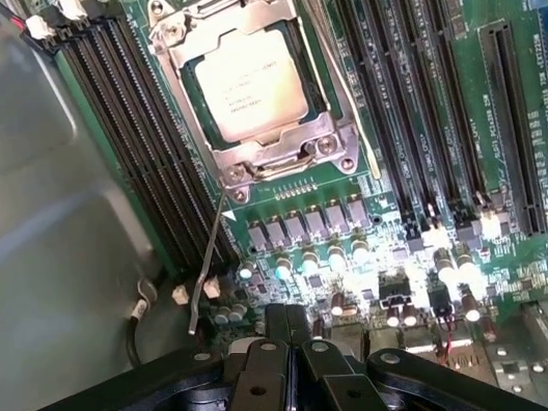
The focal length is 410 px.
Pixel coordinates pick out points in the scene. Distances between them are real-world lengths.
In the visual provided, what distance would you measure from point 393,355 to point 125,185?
16.9cm

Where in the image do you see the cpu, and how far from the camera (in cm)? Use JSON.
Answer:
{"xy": [251, 97], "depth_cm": 18.1}

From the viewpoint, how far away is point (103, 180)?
0.216 m

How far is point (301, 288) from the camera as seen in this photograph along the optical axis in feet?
0.751

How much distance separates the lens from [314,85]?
0.179 meters

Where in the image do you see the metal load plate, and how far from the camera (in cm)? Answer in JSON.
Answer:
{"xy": [281, 164], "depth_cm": 19.5}

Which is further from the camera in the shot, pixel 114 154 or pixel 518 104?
pixel 114 154

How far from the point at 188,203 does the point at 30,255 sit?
7.8cm

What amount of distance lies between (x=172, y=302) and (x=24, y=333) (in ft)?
0.317

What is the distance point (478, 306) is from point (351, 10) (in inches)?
6.17

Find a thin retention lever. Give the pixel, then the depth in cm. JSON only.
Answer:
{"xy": [206, 268], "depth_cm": 21.3}

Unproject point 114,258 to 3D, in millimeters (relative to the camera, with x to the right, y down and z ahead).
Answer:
(-85, 28, 212)

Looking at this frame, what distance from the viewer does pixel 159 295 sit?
9.19 inches

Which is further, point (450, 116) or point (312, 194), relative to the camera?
point (312, 194)

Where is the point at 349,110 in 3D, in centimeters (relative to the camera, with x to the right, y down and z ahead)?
(3.3, -4.2, 18.1)

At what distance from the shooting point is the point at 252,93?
0.591 feet

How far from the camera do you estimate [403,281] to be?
0.215 metres

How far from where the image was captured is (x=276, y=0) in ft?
0.538

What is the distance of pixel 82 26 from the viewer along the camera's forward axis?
175mm
